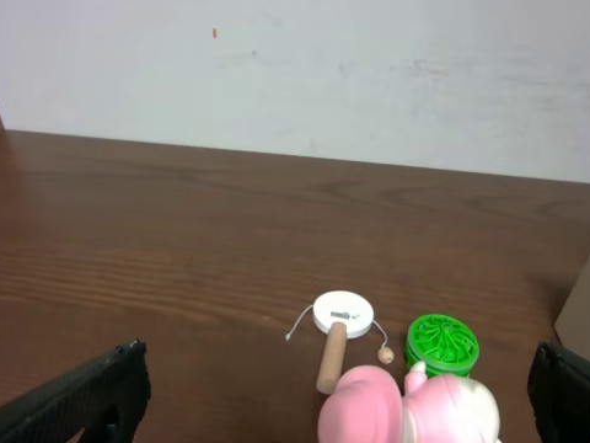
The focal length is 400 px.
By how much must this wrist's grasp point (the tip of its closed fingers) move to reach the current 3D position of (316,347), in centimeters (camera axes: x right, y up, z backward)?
(0.9, -6.3, -21.3)

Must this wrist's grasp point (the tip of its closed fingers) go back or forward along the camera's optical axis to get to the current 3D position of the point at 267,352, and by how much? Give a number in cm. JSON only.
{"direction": "forward", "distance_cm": 20.9}

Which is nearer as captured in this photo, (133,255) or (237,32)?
(133,255)

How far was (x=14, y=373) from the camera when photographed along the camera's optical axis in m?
0.291

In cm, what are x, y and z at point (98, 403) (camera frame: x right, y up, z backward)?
(-3.9, -3.6, -8.3)

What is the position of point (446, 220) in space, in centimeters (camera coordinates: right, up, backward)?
(18.5, 0.1, -46.9)

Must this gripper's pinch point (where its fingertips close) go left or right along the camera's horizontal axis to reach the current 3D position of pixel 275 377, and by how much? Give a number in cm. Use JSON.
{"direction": "left", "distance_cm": 2.1}

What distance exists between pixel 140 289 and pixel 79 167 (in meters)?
0.294

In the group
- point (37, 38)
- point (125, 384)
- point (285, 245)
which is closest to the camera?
point (125, 384)

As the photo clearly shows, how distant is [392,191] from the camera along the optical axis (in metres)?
0.529

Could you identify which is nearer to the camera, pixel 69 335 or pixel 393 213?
pixel 69 335

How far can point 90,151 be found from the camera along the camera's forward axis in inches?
24.35

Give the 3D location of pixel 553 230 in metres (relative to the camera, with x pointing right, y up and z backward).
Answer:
(0.314, -0.011, -0.454)

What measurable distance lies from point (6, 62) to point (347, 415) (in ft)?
2.294

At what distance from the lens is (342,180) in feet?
1.821

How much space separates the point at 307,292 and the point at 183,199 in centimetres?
22.1

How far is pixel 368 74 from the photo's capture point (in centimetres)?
53.6

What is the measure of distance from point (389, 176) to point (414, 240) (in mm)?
163

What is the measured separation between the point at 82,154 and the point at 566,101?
2.254ft

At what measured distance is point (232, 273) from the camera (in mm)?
384

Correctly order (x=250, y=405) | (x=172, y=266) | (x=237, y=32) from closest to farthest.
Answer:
(x=250, y=405) < (x=172, y=266) < (x=237, y=32)

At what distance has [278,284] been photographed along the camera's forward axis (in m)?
0.370

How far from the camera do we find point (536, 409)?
8.4cm

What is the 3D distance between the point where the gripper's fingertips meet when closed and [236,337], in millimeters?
236

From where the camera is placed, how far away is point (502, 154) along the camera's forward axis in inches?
21.97

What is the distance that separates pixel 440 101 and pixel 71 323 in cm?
49.5

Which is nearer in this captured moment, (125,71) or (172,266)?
(172,266)
